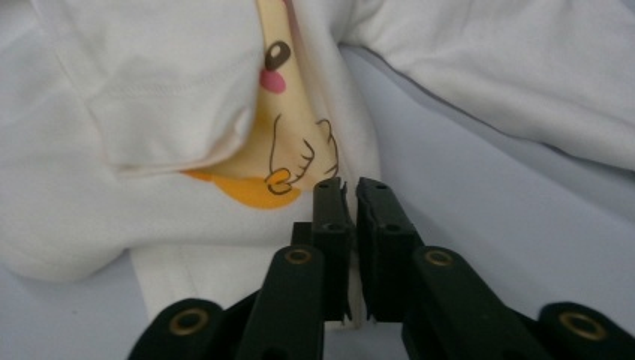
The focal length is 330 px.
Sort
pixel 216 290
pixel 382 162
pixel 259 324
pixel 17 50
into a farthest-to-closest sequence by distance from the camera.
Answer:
1. pixel 17 50
2. pixel 382 162
3. pixel 216 290
4. pixel 259 324

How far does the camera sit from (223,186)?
0.097 metres

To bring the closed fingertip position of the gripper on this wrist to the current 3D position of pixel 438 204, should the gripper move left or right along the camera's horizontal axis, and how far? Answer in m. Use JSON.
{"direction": "right", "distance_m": 0.036}

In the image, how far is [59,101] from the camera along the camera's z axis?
0.116m

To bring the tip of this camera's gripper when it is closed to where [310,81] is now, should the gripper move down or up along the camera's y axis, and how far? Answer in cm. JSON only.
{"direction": "up", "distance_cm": 4.2}

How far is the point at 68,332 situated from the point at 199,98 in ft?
0.305

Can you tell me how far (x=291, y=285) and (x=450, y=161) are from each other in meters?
0.092

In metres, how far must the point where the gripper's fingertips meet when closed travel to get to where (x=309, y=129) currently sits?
0.026

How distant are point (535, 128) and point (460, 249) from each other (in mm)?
59

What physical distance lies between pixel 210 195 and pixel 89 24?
0.093 m

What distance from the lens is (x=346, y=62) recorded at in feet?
0.476

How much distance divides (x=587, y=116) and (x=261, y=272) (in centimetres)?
13.8

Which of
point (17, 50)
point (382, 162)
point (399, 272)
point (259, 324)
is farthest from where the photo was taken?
point (17, 50)

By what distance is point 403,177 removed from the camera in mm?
125

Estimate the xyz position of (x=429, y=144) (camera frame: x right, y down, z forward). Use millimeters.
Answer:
(45, -14, 130)

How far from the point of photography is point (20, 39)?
153 millimetres

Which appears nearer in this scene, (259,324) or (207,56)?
(259,324)

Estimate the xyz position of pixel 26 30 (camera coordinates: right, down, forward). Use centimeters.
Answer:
(-14.0, -7.1, 15.6)

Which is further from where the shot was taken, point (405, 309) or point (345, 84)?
point (345, 84)

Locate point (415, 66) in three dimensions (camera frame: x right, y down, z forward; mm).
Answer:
(43, -49, 141)

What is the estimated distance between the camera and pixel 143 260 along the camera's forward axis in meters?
0.119

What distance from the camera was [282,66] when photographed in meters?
0.109

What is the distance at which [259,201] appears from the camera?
3.77 inches

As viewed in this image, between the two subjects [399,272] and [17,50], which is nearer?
[399,272]

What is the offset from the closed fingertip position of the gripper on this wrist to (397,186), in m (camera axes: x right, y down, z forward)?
(0.022, -0.004, 0.012)

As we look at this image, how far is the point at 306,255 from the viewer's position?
2.75 inches

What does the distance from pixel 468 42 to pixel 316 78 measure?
7.8 centimetres
